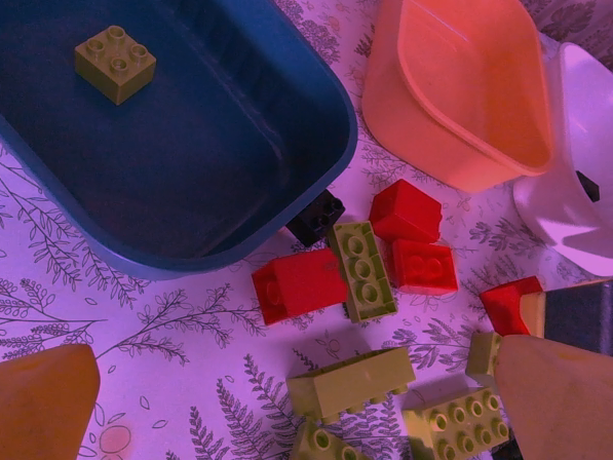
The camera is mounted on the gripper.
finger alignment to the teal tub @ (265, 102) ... Left 18 millimeters; up 22 millimeters
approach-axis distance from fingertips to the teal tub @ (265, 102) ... 207 millimeters
